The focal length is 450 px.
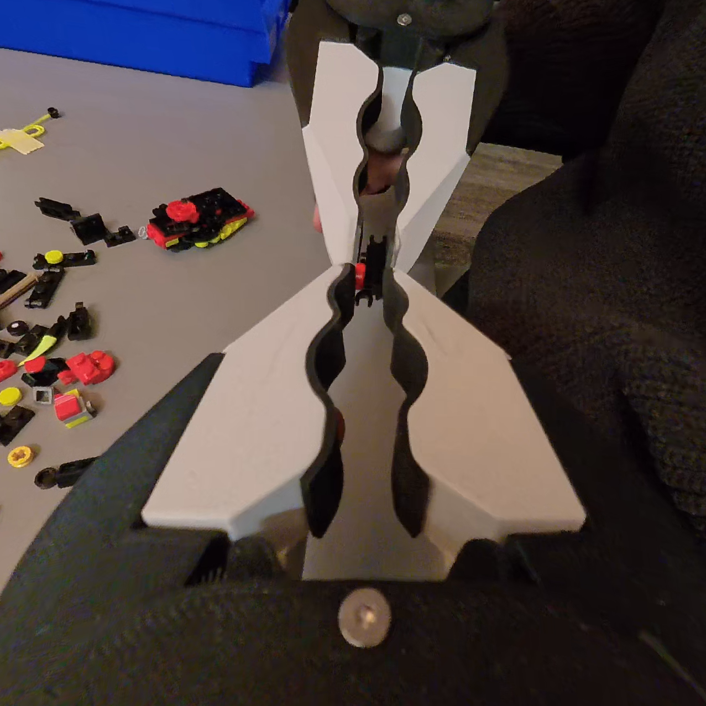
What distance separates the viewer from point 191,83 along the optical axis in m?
0.39

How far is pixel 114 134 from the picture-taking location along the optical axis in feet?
1.09

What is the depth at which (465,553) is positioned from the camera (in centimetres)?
6.2

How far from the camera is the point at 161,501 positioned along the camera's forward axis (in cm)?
7.0

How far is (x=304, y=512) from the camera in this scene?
7.2 cm

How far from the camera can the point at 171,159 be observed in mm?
323

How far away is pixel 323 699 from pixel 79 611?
32mm

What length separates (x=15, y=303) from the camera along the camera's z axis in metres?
0.23

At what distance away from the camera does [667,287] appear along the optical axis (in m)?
0.17

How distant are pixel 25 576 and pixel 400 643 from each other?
5.0cm

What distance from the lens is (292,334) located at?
4.03 inches

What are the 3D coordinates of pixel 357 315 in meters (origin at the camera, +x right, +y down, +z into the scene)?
(0.003, -0.024, 0.259)

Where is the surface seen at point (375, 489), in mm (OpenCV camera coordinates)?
(10, 58, 202)

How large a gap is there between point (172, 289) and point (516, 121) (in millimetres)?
288

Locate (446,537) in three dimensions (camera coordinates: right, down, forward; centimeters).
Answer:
(1.5, 2.9, 7.4)
